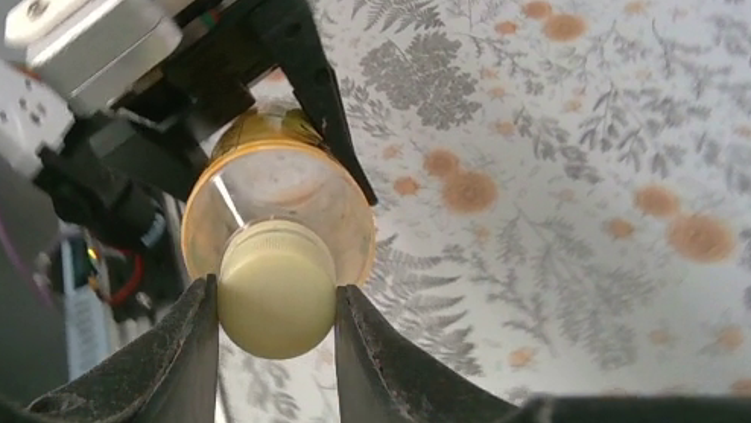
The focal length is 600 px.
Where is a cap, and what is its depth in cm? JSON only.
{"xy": [275, 283], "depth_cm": 14.0}
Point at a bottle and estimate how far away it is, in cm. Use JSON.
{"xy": [262, 238], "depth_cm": 14.6}
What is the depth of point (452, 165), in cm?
54.4
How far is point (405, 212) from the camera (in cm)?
53.0
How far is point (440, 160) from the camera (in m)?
0.550
